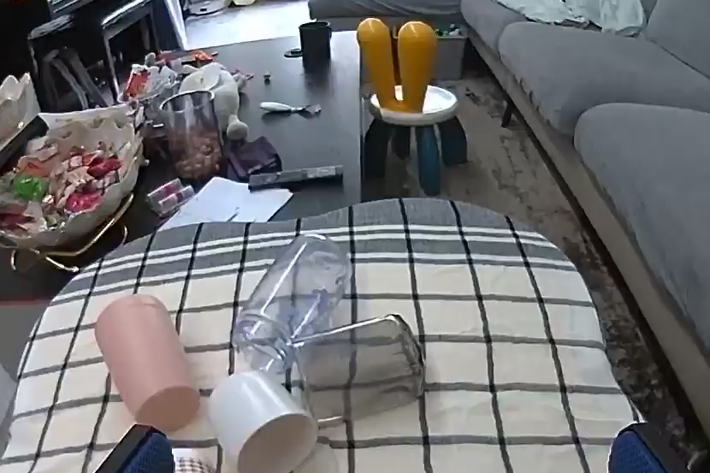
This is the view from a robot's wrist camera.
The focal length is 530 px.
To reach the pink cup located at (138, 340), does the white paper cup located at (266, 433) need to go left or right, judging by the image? Left.
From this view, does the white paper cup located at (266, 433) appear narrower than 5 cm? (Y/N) N.
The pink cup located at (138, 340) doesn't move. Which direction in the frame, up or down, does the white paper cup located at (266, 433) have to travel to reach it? Up.
